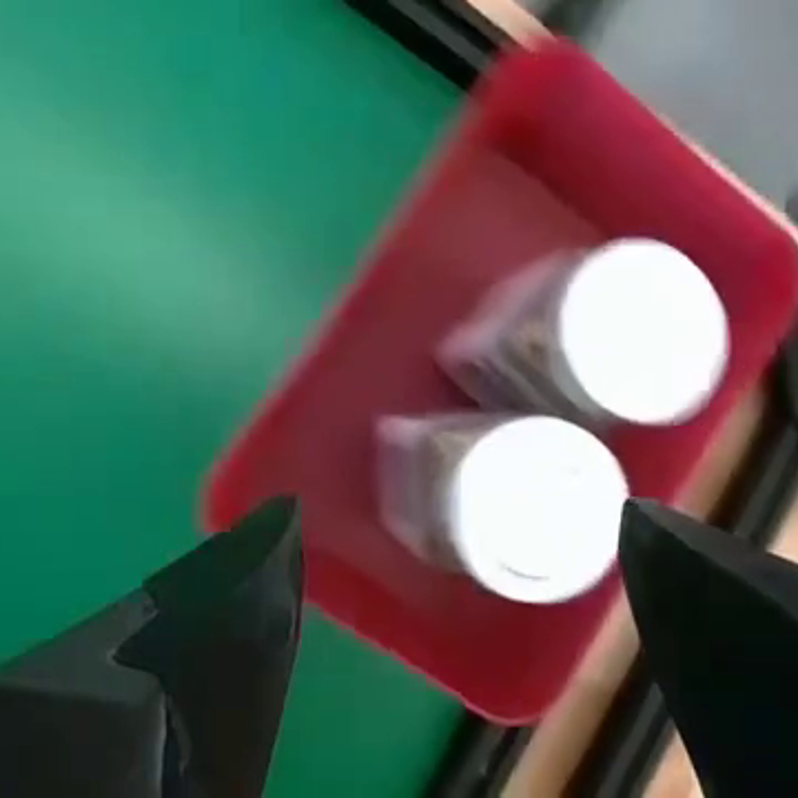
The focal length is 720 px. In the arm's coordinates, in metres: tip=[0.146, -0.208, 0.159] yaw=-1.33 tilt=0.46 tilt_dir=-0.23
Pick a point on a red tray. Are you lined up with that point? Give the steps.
Red tray: pixel (344, 444)
Going straight down, the gripper lands at: (329, 474)
Error right in the image ≈ 0.006 m
Error up in the image ≈ 0.011 m
Image right, in the arm's axes = (cos(yaw), sin(yaw)) = (cos(-1.33), sin(-1.33)) = (0.238, -0.971)
Image up, in the arm's axes = (-sin(yaw), cos(yaw)) = (0.971, 0.238)
Move = error right × image right + error up × image up = 0.006 × (0.238, -0.971) + 0.011 × (0.971, 0.238) = (0.012, -0.003) m
Goal = tip + move = (0.146, -0.208) + (0.012, -0.003) = (0.158, -0.211) m
Distance to move = √(0.012² + (-0.003)²) = 0.012 m
Lined up (within 0.02 m)? 0.012 < 0.02, so yes
